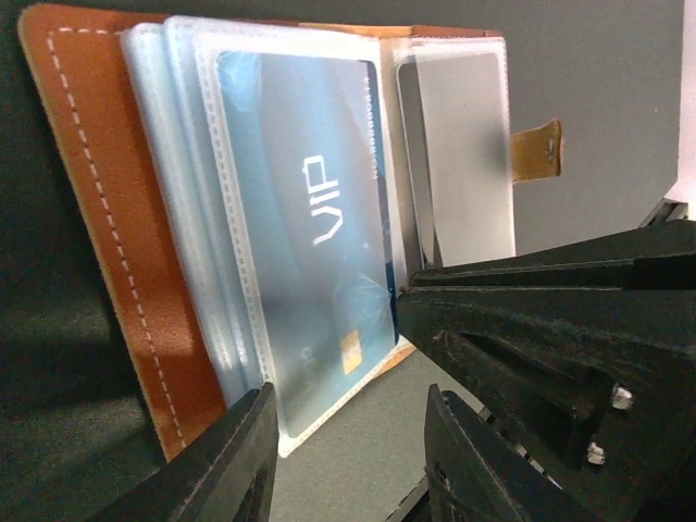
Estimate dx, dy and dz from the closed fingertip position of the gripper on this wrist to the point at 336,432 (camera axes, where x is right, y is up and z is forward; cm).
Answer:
(-0.4, -1.8, 3.4)

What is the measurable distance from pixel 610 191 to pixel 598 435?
263 mm

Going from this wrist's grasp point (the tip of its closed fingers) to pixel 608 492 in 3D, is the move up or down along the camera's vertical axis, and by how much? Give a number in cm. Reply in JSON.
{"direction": "down", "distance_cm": 1.9}

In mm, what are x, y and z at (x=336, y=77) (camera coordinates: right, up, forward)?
(-3, 45, 103)

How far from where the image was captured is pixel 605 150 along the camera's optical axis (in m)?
0.289

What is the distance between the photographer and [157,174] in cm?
7.9

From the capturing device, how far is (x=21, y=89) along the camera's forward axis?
0.070 m

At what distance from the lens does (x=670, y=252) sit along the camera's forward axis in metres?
0.100

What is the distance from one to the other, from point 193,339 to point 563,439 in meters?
0.096

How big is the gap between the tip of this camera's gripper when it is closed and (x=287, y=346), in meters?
0.021

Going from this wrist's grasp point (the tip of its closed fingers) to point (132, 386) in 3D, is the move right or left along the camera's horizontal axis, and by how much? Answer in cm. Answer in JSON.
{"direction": "left", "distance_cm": 4.5}

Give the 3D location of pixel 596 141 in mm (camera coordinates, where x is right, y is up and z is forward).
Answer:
(161, 80, 275)

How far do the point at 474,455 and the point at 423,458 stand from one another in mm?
113

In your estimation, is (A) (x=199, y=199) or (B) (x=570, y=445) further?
(B) (x=570, y=445)

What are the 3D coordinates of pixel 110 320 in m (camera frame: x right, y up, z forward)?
(-0.046, -0.011, 0.082)

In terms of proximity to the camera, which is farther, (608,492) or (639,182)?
(639,182)

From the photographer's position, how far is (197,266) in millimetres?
83

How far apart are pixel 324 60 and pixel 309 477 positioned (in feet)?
0.369

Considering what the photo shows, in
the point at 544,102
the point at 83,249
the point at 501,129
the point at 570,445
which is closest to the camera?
the point at 83,249

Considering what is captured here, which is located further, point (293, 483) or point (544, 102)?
point (544, 102)

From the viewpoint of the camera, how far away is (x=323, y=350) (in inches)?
4.21

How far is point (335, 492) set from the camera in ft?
0.432

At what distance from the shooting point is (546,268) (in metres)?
0.115

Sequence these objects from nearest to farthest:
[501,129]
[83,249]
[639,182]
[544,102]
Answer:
[83,249]
[501,129]
[544,102]
[639,182]

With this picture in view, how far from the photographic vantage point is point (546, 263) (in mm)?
116

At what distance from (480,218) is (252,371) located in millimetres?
105
